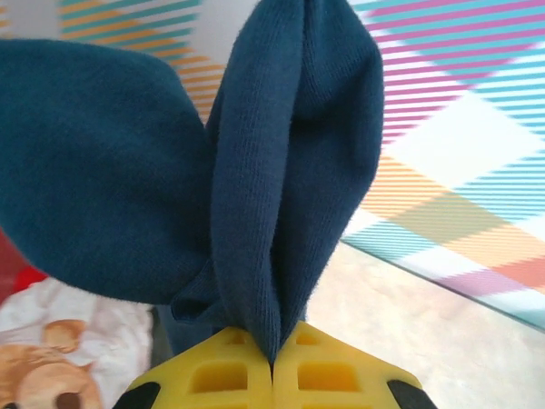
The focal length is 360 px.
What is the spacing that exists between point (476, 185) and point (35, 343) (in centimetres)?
37.1

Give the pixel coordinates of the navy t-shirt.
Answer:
[287,171]

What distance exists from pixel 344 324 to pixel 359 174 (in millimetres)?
383

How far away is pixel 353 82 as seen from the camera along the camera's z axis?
3.24 inches

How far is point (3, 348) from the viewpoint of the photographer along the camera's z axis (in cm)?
22.7

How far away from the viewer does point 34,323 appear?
9.42 inches

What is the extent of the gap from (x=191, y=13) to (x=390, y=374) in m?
0.240

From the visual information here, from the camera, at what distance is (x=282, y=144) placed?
76mm

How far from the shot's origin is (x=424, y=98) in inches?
9.83

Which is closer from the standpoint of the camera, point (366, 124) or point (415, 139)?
point (366, 124)

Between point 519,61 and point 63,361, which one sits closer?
point 519,61

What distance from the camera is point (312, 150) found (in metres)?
0.087

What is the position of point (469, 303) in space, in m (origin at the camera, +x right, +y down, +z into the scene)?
(0.301, 0.151, 0.541)

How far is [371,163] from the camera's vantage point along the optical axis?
3.23 inches

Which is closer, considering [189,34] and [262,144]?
[262,144]

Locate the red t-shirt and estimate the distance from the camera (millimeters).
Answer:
[2, 262], 248 millimeters

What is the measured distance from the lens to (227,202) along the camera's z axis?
7.7cm

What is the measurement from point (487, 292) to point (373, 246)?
21.3 cm

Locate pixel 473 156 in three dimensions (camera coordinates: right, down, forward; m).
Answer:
(0.164, -0.039, 0.290)
